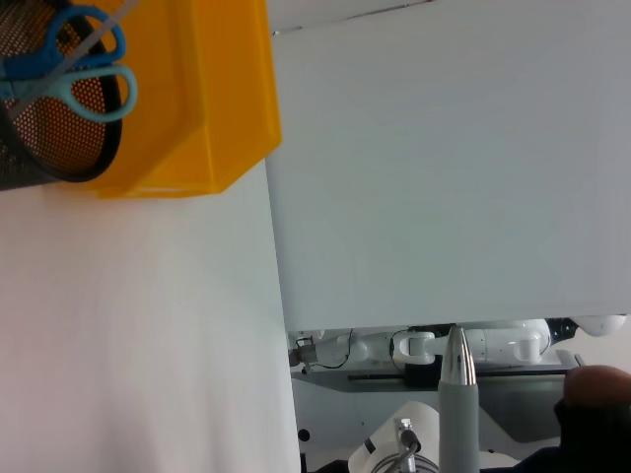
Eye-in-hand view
Question: What depth does the camera see the trash can at pixel (202,109) at?
Answer: 351 millimetres

Question: Next, the distance between the holder at pixel (44,148) and the trash can at pixel (202,109).
Answer: 98 millimetres

Question: What is the distance between the camera and the point at (290,436)?
Answer: 778 millimetres

Question: Distance from camera: which is greater, the point at (25,309) or the holder at pixel (44,148)?
Answer: The point at (25,309)

Question: What is the distance between the camera and the point at (472,108)?
Answer: 734 millimetres

Question: Please report the distance between the lens and the point at (299,294).
Answer: 813 millimetres

Question: Where along the depth axis is the point at (322,182), counting from the camera?
Answer: 794 millimetres

